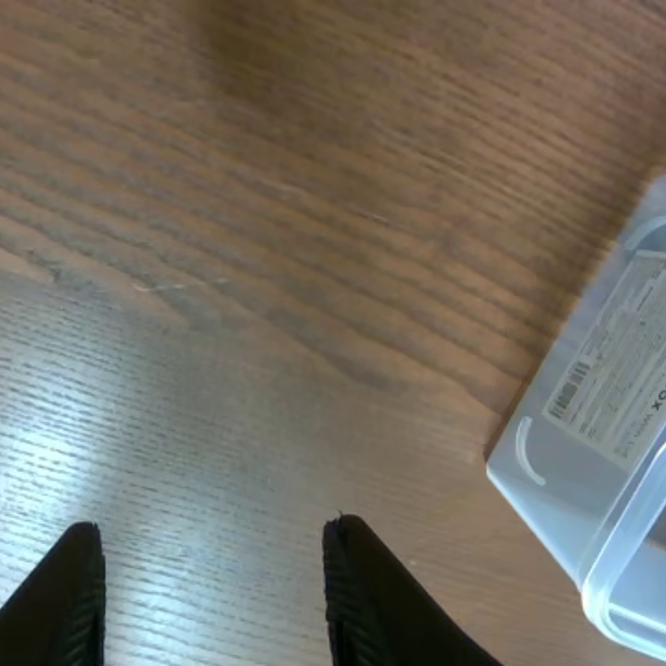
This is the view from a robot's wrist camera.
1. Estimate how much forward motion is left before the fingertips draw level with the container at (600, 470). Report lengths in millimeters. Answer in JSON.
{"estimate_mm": 106}
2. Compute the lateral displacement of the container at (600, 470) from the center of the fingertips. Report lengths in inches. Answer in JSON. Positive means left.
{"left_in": -5.2}
